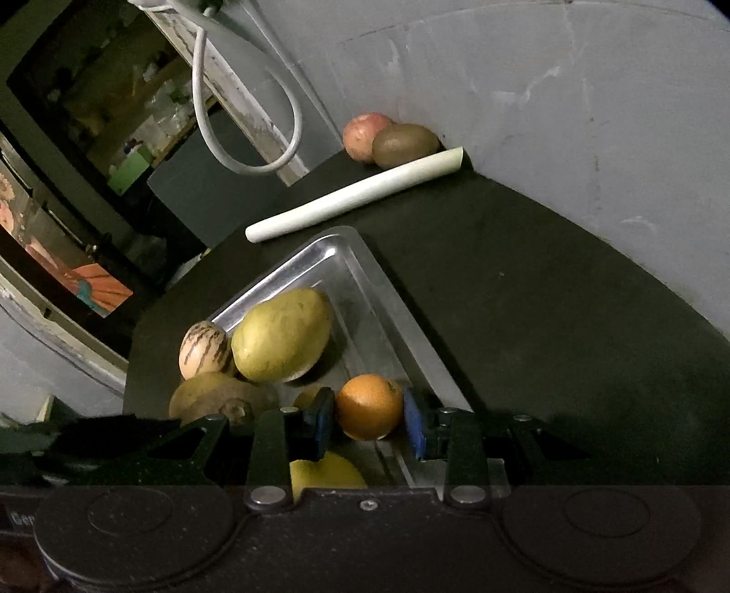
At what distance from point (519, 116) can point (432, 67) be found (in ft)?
0.281

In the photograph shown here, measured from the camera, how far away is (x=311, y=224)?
0.334 metres

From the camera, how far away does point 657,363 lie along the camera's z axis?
0.121m

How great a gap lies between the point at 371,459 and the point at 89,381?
97.4 cm

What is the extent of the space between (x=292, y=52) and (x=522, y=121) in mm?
474

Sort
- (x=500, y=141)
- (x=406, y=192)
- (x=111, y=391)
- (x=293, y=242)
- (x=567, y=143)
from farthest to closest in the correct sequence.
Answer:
1. (x=111, y=391)
2. (x=293, y=242)
3. (x=406, y=192)
4. (x=500, y=141)
5. (x=567, y=143)

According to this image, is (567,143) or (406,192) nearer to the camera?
(567,143)

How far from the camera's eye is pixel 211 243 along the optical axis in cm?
105.7

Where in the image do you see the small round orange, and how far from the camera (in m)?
(370, 406), 0.139 m

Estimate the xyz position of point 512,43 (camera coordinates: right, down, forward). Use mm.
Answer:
(75, -146, 126)

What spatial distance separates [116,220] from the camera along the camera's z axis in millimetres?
1425

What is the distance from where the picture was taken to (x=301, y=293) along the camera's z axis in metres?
0.207

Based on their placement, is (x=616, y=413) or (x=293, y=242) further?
(x=293, y=242)

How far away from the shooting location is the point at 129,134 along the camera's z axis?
1.303 m

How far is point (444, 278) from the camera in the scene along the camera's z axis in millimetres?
218

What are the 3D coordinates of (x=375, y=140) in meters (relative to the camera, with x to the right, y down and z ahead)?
(0.003, -0.172, 0.301)

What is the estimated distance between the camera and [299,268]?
29.3cm
